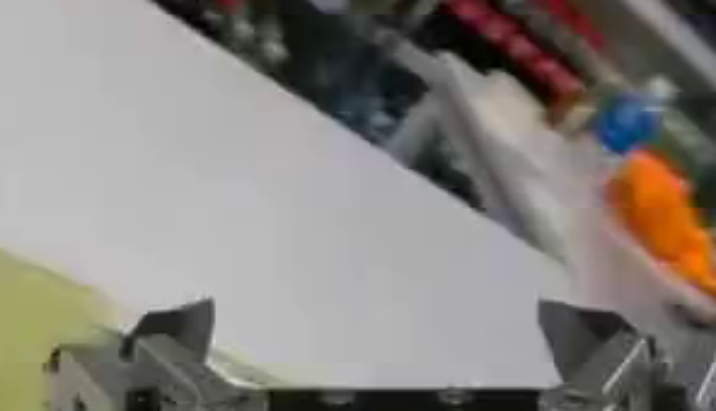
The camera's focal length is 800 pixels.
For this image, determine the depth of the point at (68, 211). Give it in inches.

14.2

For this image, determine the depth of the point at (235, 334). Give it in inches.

15.1

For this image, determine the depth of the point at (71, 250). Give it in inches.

13.6

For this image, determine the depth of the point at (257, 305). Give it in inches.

16.2

